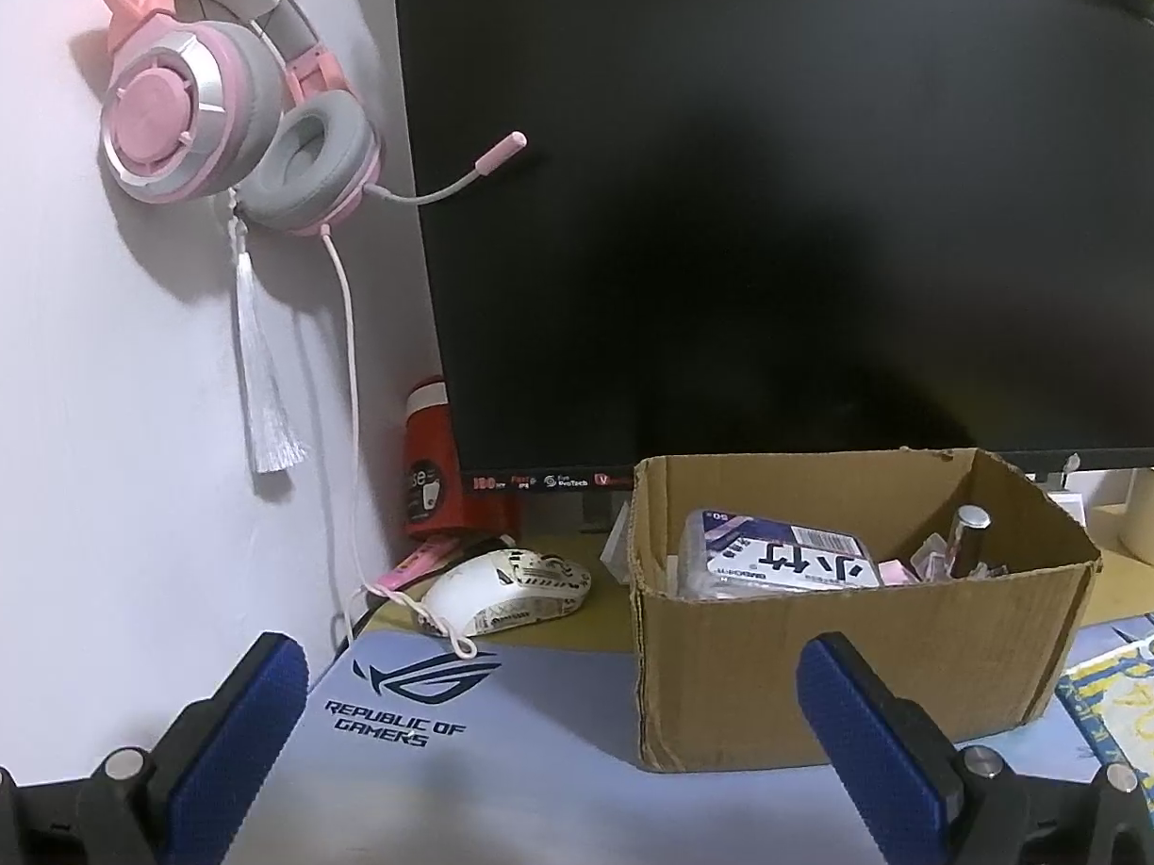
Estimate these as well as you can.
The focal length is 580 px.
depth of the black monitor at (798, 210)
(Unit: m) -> 0.269m.
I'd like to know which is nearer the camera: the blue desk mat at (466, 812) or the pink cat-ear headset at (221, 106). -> The pink cat-ear headset.
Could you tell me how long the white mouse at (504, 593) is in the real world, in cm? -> 11.6cm.
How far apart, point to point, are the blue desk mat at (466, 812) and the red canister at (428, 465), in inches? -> 12.2in.
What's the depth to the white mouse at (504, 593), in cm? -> 36.7cm.
